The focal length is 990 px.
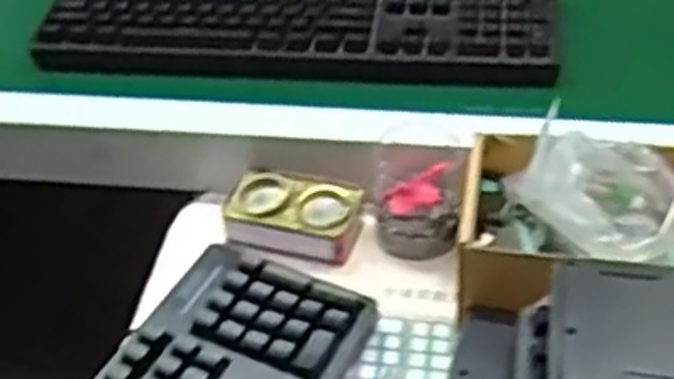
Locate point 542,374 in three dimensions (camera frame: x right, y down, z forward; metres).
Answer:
(0.111, 0.100, 0.533)

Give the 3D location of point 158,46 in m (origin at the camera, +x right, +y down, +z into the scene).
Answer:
(-0.153, -0.122, 0.854)

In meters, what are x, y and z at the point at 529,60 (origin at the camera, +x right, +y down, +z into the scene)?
(0.154, -0.104, 0.805)

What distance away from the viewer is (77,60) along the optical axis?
0.864 metres

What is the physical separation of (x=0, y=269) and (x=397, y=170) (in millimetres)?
1170

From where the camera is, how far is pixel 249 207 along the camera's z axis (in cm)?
74.8

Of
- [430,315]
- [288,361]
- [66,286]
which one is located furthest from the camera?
[66,286]

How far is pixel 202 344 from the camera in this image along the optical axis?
634mm

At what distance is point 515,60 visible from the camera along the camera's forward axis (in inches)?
31.68

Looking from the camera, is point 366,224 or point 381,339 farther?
point 366,224

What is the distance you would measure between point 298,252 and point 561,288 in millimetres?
225

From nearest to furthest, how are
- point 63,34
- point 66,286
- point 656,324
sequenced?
point 656,324 → point 63,34 → point 66,286

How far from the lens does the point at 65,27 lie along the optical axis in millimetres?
843

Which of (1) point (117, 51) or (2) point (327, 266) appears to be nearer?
(2) point (327, 266)

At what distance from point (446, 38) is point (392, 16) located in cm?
5.2

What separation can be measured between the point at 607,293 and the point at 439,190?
0.200 metres

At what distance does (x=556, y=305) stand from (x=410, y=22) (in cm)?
34.7

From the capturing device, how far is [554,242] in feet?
2.285

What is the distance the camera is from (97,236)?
174.0cm

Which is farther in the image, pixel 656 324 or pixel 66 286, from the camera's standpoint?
pixel 66 286

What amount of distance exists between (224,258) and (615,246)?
265 mm

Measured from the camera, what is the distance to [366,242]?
75.3 centimetres

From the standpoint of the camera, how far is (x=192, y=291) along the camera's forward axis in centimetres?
68.1
